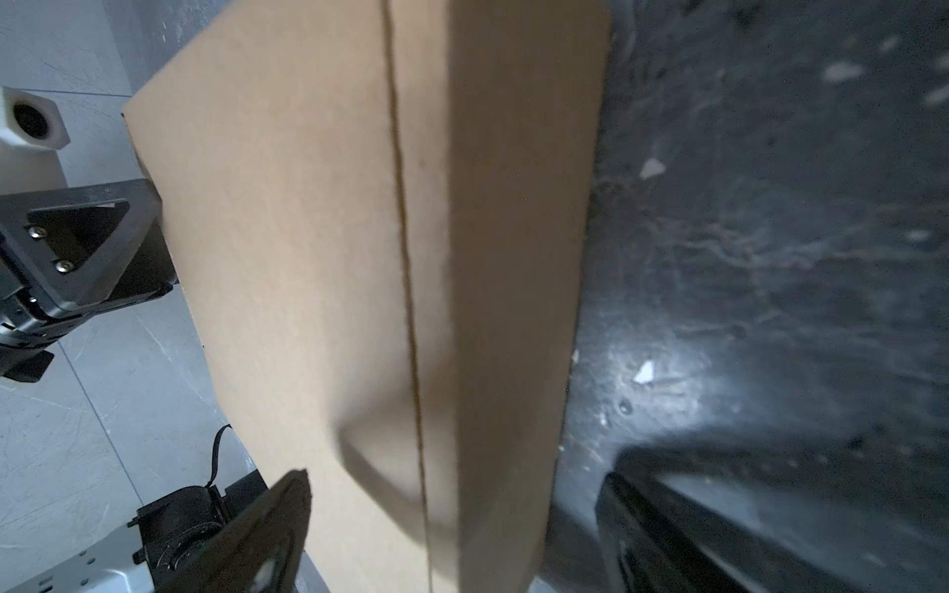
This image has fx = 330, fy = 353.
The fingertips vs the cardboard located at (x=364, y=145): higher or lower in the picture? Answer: The fingertips are lower in the picture.
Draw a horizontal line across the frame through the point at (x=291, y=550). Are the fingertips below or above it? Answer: In the frame, the fingertips are above the point at (x=291, y=550).
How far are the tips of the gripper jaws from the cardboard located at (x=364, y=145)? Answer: The cardboard located at (x=364, y=145) is 86 mm away.
